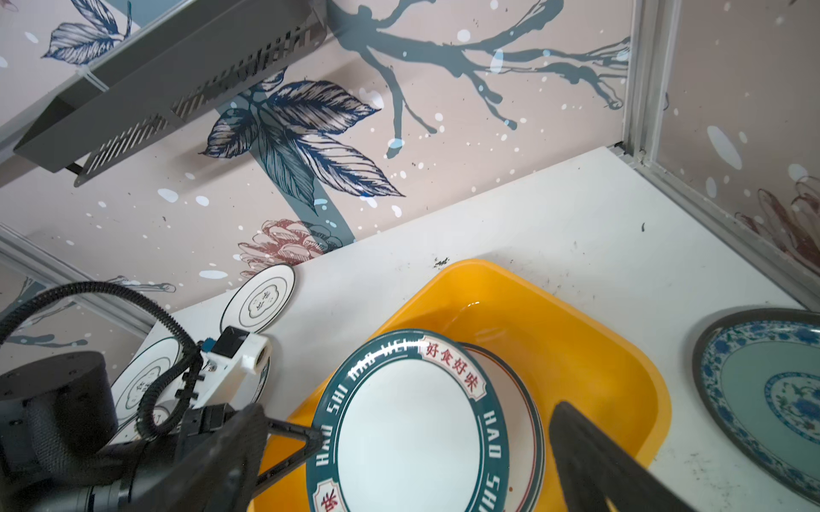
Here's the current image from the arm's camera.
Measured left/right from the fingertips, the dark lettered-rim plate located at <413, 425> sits 4 mm to the right.
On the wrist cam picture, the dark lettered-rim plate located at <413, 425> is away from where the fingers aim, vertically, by 157 mm down.
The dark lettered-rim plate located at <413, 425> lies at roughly 259 mm from the camera.
